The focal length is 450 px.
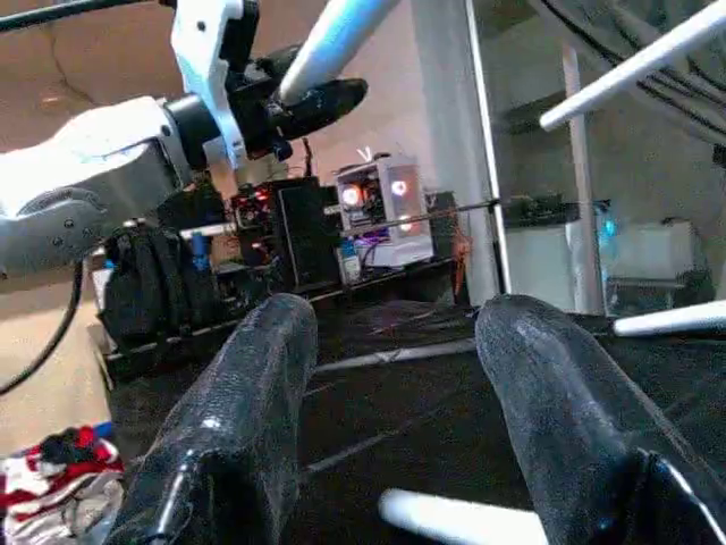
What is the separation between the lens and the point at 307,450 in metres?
0.455

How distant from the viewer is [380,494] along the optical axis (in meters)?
0.361

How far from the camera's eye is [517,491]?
1.095ft

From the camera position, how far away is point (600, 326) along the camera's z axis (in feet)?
2.245

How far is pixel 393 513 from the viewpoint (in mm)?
314

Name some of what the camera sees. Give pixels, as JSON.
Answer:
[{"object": "white tube leg", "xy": [335, 33]}]

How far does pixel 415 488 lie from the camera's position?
359 millimetres

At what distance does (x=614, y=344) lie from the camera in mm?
598
